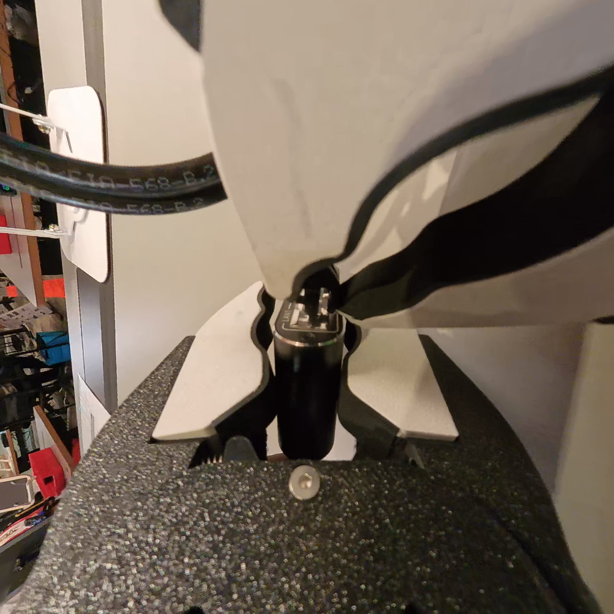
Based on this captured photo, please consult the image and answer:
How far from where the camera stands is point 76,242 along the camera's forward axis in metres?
0.382

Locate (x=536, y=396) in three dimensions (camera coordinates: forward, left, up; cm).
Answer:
(11.8, -10.5, -4.1)

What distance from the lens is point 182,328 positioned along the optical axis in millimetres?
272

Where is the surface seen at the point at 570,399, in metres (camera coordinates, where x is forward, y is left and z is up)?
(0.112, -0.115, -0.040)

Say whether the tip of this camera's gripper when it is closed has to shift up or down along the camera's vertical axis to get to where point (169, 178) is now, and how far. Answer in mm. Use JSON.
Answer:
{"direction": "up", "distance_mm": 18}

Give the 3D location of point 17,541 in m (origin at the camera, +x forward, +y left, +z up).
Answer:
(1.258, 1.414, -1.147)

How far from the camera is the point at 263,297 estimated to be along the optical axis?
116mm

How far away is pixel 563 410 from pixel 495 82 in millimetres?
150

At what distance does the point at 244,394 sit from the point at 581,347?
0.137 m

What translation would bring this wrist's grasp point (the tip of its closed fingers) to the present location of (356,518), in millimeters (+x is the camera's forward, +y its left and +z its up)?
(-99, -9, -47)

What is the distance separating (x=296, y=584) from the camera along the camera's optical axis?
0.038m

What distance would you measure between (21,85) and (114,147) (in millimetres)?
1357

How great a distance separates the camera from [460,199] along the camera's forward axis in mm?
88

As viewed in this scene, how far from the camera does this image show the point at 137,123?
0.254 meters

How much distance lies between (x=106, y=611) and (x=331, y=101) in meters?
0.069

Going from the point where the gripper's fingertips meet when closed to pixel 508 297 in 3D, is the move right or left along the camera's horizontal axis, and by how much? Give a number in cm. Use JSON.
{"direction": "right", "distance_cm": 3.4}

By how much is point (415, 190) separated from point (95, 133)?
369mm

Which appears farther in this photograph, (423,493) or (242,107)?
(423,493)

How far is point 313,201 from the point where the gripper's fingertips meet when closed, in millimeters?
108

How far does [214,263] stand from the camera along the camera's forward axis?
0.745ft

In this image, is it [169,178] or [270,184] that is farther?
[169,178]

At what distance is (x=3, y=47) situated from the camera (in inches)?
35.92

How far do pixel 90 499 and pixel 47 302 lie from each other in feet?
16.219

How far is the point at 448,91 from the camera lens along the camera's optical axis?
21 millimetres
